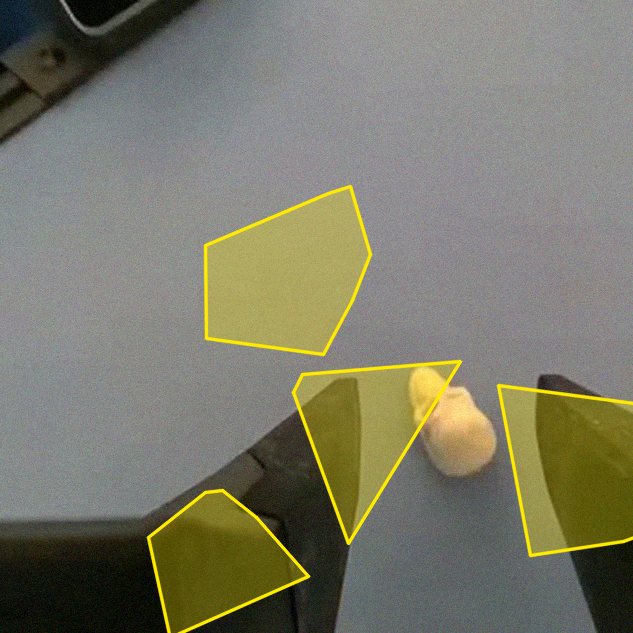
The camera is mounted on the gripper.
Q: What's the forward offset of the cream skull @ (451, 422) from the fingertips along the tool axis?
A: ~0.3 in
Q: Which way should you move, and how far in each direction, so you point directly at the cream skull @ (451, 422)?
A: right by 0.1 in, down by 0.3 in
